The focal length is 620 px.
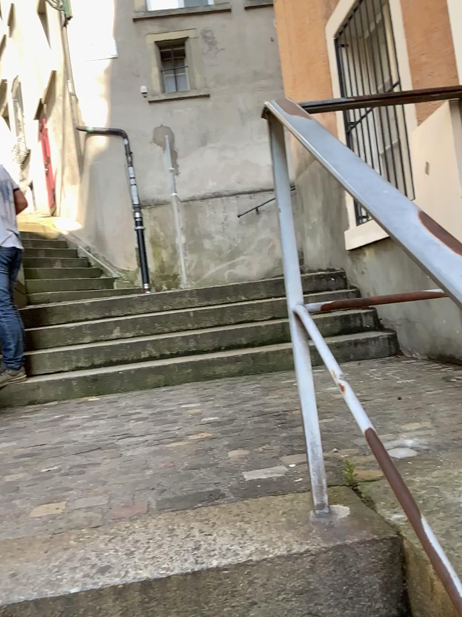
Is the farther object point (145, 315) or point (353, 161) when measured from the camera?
point (145, 315)

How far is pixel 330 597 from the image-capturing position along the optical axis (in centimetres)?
121

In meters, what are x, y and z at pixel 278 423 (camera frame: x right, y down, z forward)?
(0.18, 0.43, 2.36)

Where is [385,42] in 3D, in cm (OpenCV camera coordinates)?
(93, -160, 369)

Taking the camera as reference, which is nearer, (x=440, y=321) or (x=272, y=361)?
(x=440, y=321)

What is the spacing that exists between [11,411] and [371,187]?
314cm

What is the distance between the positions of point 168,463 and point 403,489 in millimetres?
1183

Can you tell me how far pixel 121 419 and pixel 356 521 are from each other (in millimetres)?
1751

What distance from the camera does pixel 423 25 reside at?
307 cm

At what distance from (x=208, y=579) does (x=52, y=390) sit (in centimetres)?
287

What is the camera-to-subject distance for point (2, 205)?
3.83 meters

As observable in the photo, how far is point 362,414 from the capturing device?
144 cm

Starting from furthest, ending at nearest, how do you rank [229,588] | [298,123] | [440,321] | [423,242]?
[440,321] > [229,588] > [298,123] > [423,242]

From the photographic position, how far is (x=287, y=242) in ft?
4.53

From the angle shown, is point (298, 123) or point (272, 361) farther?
point (272, 361)

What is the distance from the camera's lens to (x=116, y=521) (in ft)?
4.78

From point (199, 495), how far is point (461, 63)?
2.21m

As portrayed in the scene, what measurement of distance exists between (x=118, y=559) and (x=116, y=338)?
10.7 feet

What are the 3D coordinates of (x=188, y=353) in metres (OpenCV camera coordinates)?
(-0.29, 0.30, 4.23)

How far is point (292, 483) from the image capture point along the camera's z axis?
5.18ft

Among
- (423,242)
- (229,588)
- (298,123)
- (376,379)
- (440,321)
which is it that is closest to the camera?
(423,242)

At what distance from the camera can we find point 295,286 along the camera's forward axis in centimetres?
132

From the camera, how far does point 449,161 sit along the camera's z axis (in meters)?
1.46
